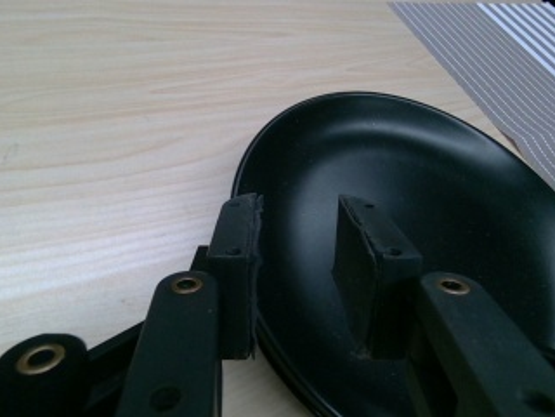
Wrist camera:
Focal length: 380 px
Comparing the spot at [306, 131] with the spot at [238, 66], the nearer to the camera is the spot at [306, 131].
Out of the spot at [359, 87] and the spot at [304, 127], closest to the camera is the spot at [304, 127].
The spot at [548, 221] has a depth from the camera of 22.9 cm.
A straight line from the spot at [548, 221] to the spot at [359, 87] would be 18.1 cm long.
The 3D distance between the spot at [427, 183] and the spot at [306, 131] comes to 8.8 cm.
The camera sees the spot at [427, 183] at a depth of 25.0 cm.
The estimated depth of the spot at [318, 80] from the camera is 32.8 cm.
